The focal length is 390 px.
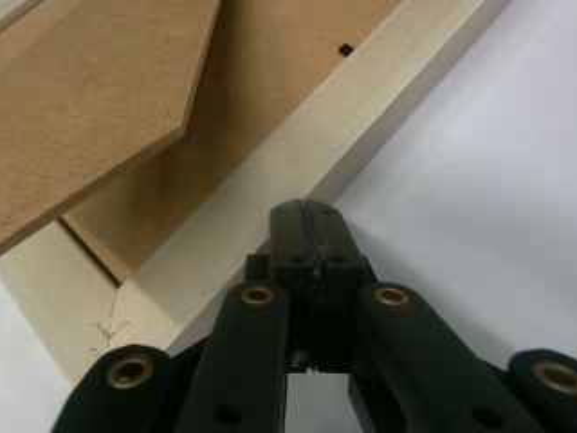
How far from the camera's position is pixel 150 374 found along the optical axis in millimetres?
57

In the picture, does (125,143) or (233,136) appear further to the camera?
(233,136)

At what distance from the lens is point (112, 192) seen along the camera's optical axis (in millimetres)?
170

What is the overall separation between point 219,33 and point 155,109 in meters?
0.126

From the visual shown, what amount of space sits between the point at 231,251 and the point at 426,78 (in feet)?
0.360

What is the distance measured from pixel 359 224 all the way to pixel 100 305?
3.88 inches

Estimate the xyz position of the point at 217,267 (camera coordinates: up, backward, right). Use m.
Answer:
(-0.016, -0.123, -0.023)

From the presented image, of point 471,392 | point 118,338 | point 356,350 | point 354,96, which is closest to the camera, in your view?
point 471,392

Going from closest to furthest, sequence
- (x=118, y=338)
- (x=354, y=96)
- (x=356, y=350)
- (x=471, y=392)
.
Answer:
(x=471, y=392) → (x=356, y=350) → (x=118, y=338) → (x=354, y=96)

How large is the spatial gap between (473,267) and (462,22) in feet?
0.339

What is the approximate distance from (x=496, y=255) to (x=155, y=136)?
11.9 cm

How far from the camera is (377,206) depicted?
0.505ft

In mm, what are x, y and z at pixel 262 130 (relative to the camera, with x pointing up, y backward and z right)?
(38, -171, -12)

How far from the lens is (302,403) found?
0.107 m

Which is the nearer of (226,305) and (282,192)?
(226,305)

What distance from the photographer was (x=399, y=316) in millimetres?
69

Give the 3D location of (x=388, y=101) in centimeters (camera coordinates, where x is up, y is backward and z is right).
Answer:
(4.3, -15.0, 3.7)

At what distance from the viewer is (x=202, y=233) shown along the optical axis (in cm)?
13.6

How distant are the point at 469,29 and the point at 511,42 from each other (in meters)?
0.021

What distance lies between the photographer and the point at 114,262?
151 millimetres

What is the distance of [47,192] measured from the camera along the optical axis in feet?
0.281

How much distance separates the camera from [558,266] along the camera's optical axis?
5.34 inches

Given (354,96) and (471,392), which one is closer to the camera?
(471,392)
